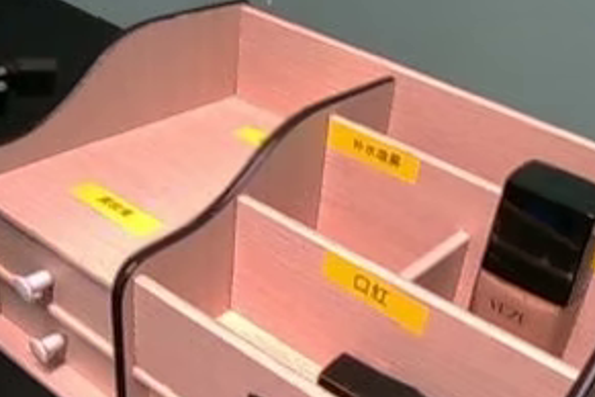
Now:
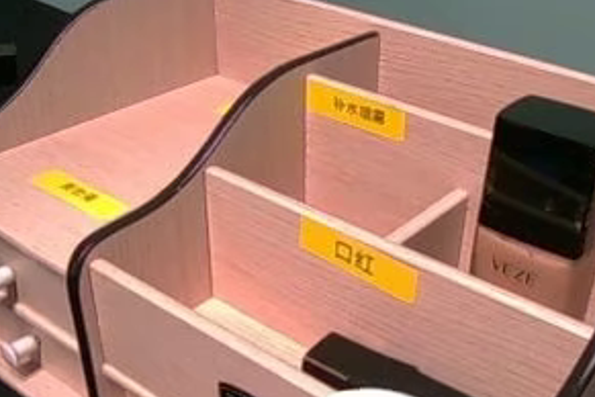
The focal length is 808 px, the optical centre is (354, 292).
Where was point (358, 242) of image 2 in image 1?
[376, 277]
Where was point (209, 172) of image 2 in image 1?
[241, 201]
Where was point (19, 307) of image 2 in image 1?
[52, 308]
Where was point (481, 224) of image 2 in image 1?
[483, 268]
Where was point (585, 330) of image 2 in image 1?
[571, 371]
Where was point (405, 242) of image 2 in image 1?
[416, 279]
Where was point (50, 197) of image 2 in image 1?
[88, 209]
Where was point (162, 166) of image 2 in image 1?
[191, 187]
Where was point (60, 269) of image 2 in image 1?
[102, 279]
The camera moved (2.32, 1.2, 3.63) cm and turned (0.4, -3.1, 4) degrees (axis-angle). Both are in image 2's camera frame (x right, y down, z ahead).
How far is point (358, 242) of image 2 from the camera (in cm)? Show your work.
In image 1: (376, 277)
Lens distortion: small
With the camera's turn undone = (376, 277) rotated by (-0.4, 3.1, -4) degrees = (419, 280)
Disparity in x = 419 - 358 = 61 px
Pixels from centre = 419 - 354 = 65 px
Depth = (focal length × move right - pixels from centre × move ahead) / disparity = (808 × 2.32 - 65 × 3.63) / 61 = (1874.56 - 235.95) / 61 = 1638.61 / 61 = 26.9 cm
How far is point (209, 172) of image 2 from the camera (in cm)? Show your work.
In image 1: (241, 201)
Lens distortion: small
With the camera's turn undone = (241, 201) rotated by (-0.4, 3.1, -4) degrees = (279, 214)
Disparity in x = 279 - 209 = 70 px
Pixels from centre = 279 - 354 = -75 px
Depth = (focal length × move right - pixels from centre × move ahead) / disparity = (808 × 2.32 - (-75) × 3.63) / 70 = (1874.56 - (-272.25)) / 70 = 2146.81 / 70 = 30.7 cm
